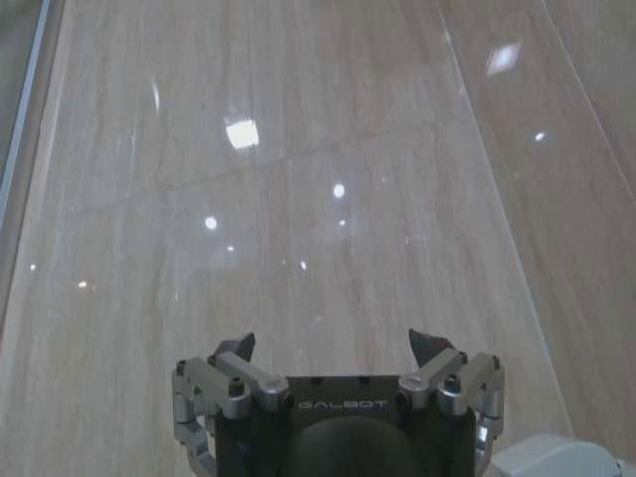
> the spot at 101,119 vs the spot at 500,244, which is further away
The spot at 101,119 lies farther out.
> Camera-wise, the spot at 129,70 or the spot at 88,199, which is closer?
The spot at 88,199 is in front.
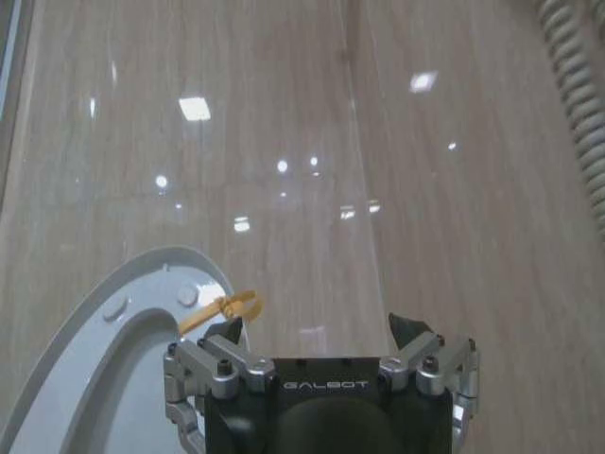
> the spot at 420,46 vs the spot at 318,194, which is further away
The spot at 318,194 lies farther out.
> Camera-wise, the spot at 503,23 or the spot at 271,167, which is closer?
The spot at 503,23 is in front.
